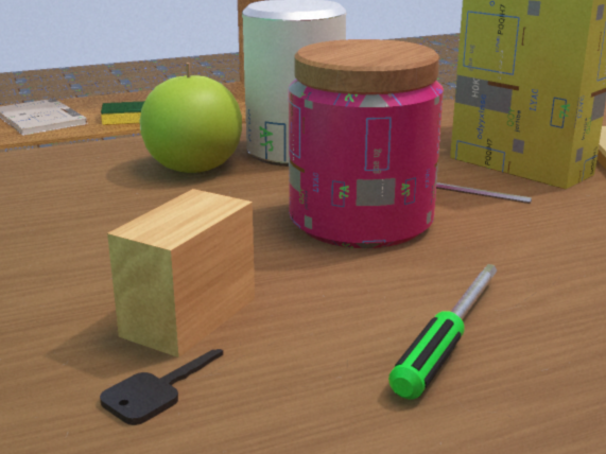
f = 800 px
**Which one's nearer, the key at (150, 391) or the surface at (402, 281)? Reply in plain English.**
It looks like the key at (150, 391) is nearer.

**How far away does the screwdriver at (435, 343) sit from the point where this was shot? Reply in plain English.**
Estimated at 33 centimetres.

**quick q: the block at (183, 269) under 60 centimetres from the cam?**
yep

